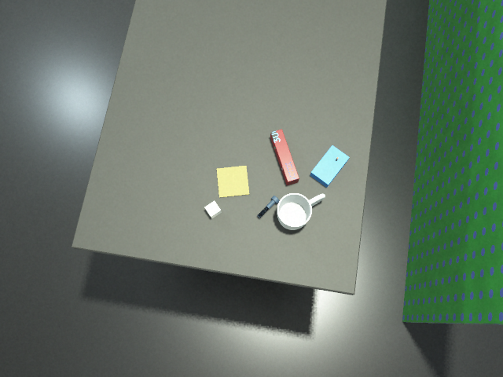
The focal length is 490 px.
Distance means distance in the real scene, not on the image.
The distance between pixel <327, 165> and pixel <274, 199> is 0.140 m.
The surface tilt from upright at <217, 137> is 90°.
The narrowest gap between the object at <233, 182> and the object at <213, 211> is 0.015 m.
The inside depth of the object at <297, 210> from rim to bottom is 0.058 m.
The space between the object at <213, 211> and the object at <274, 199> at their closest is 0.079 m.
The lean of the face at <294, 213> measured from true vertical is 90°.
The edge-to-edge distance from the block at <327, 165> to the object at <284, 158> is 0.031 m.
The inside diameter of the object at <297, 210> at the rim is 0.067 m.
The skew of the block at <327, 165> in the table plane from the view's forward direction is 40°.
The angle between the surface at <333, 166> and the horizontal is 0°.
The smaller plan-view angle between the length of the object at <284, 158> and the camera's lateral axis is 73°.
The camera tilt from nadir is 15°.
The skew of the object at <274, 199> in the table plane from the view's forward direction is 46°.
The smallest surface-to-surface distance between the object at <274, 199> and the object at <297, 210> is 0.008 m.
